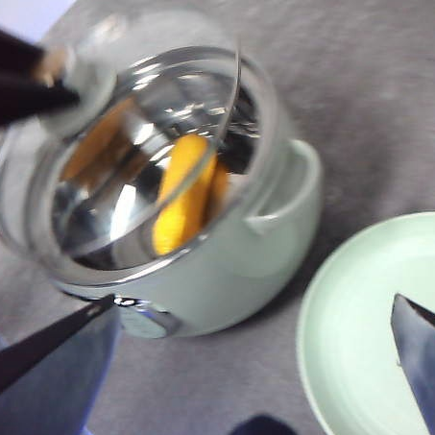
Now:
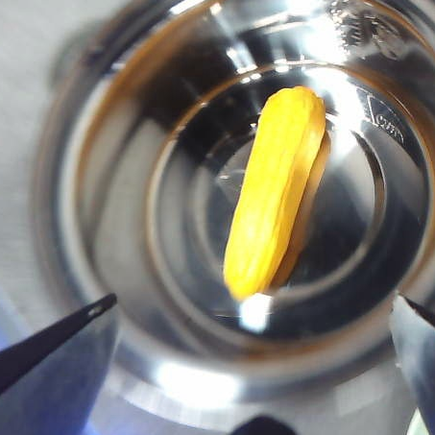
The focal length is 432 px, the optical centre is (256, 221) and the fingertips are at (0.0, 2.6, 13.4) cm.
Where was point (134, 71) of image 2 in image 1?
[94, 138]
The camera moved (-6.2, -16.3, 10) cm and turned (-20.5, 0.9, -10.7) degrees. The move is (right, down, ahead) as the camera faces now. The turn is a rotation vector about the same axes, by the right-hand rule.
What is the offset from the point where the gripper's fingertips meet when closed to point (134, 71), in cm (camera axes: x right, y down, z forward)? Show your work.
Same point in image 1: (94, 138)
Lens distortion: small
With the camera's turn undone = (94, 138) rotated by (20.5, -0.9, 10.7) degrees = (96, -80)
Shift in y = -80 - 71 = -151 px
Pixels from centre = -80 - 221 = -301 px
Depth = (focal length × move down - pixels from centre × move ahead) / shift = (432 × (-16.3) - (-301) × 10) / (-151) = (-7041.6 - (-3010)) / (-151) = -4031.6 / (-151) = 26.7 cm
Right of the camera = (x - centre x) × depth / focal length = (134 - 256) × 26.7 / 432 = -7.5 cm
Down from the camera = (y - centre y) × depth / focal length = (71 - 221) × 26.7 / 432 = -9.3 cm
Offset = (right, down, depth) - fingertips = (-7.5, -9.3, 26.7) - (0.0, 2.6, 13.4) = (-7.5, -11.9, 13.3) cm
Between the fingers? no
